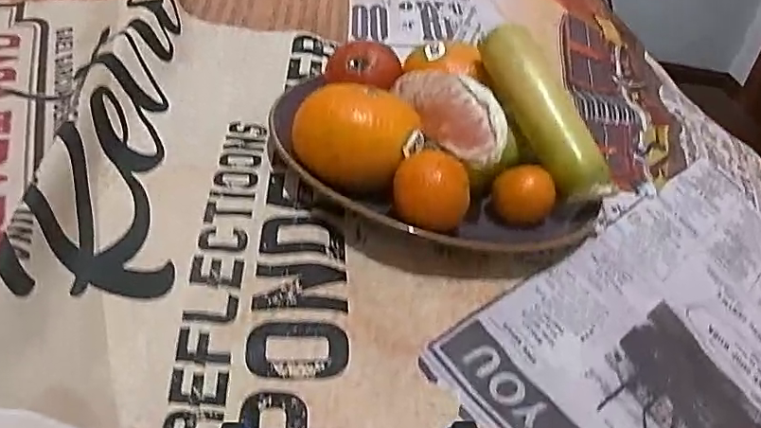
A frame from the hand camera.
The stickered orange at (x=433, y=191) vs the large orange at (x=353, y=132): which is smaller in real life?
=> the stickered orange
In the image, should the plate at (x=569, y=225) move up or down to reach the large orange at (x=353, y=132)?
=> up
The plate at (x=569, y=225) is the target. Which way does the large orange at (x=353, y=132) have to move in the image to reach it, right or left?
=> right
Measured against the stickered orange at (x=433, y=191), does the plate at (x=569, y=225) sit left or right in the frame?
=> right
